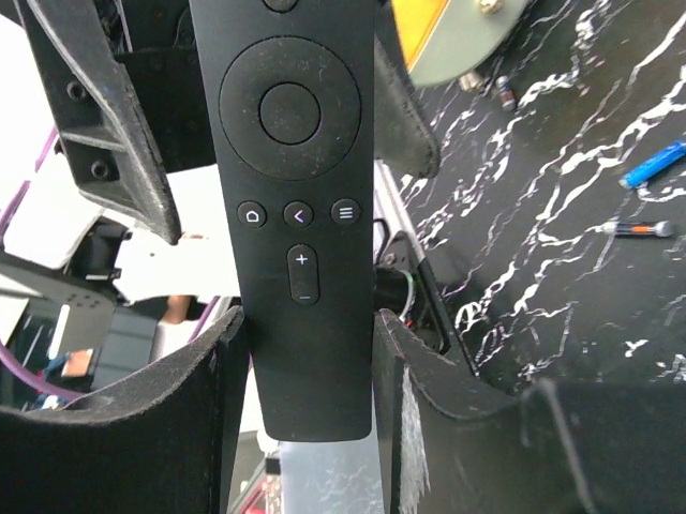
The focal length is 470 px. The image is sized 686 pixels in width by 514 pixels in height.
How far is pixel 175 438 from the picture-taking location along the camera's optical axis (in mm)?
78

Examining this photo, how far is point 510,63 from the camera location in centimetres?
49.7

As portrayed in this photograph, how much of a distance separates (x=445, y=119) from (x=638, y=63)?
0.851 feet

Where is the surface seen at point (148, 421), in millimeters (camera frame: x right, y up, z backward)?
(-28, -24, -67)

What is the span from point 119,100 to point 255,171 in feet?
0.204

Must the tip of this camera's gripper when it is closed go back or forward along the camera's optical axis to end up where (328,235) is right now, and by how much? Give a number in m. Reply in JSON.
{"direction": "back", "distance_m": 0.026}

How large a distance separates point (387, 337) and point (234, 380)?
43 millimetres

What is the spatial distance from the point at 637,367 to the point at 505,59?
1.166ft

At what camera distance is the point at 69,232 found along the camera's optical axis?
0.405 metres

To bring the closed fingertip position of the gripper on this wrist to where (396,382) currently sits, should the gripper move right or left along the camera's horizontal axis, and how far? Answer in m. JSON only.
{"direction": "right", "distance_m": 0.022}

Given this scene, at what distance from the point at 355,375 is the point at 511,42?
0.478 m

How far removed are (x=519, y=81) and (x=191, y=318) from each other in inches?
54.54

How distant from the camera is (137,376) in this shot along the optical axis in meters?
0.086

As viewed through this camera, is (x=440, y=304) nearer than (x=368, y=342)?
No

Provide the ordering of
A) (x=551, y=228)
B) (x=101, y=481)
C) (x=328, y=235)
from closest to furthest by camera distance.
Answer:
(x=101, y=481), (x=328, y=235), (x=551, y=228)

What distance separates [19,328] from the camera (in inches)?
106.03

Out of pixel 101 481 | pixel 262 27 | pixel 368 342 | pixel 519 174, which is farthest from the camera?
pixel 519 174

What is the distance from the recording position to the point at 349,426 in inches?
6.55

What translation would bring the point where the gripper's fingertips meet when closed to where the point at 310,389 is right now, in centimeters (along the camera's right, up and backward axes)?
(-0.1, -2.5, -0.5)

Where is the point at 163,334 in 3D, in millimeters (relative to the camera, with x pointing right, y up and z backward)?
(-1022, -443, -2617)

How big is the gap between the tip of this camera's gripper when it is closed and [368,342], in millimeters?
20

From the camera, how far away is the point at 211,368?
0.333 ft

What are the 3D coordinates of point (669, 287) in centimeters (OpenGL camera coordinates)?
(20.3, -1.9, -29.0)

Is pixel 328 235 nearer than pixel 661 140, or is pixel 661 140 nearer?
pixel 328 235

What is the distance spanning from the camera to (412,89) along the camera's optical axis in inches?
7.04

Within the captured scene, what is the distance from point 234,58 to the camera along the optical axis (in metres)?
0.098
